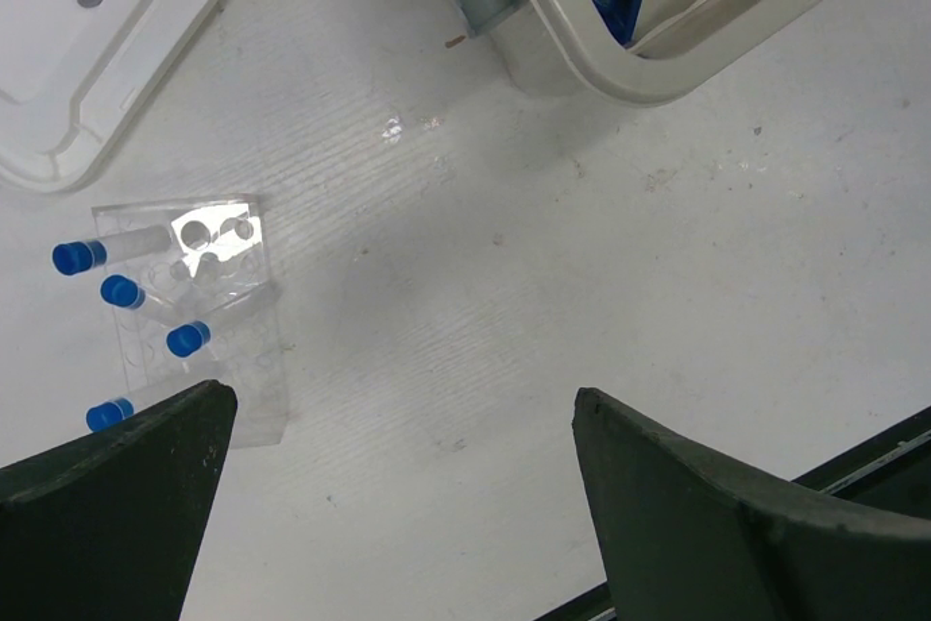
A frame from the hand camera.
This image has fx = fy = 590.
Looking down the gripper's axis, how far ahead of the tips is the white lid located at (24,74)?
8.1 inches
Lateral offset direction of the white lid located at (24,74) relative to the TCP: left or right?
Left
